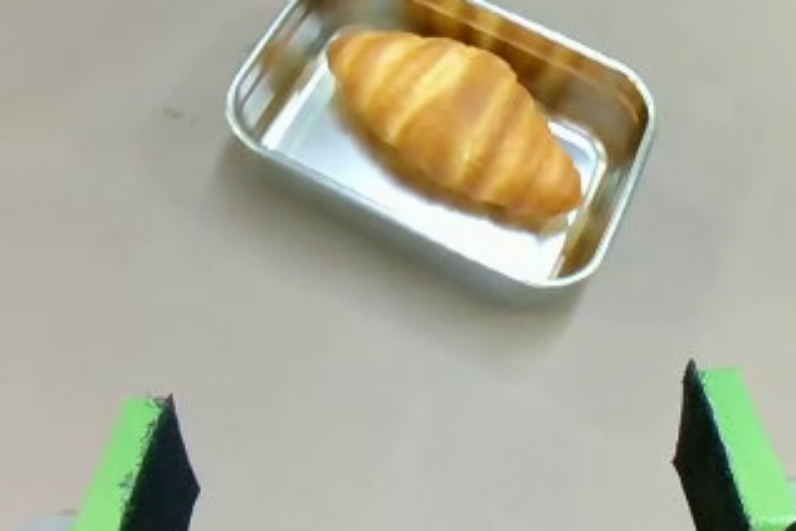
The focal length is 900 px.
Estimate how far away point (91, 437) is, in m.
0.379
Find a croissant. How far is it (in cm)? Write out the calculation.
Pixel: (439, 101)
Endpoints: (328, 52), (577, 177)
Size in the image = √((577 - 328)² + (177 - 52)²) = 279 px
Physical size ≈ 14.3 cm
Distance = focal length · physical size / size in the image = 900 · 14.3 / 279 = 46.1 cm
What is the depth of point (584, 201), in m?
0.469
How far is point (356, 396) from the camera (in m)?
0.407
